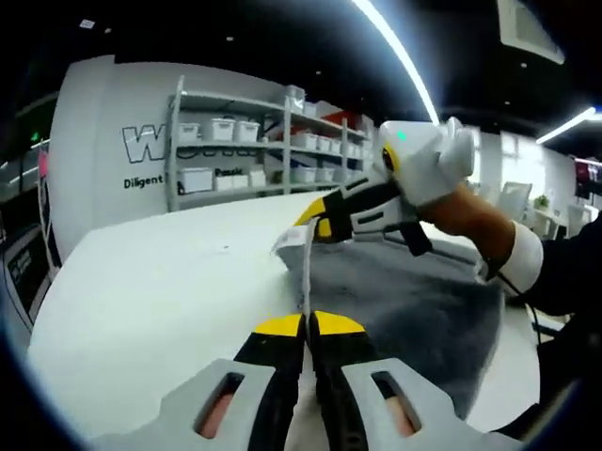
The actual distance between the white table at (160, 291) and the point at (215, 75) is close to 3.06m.
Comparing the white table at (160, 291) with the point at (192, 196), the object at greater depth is the point at (192, 196).
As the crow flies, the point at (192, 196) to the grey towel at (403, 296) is 2.17m.
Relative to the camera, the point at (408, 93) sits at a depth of 3.26m.
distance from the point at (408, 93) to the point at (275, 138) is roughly 3.15m
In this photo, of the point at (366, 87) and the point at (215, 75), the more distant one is the point at (366, 87).
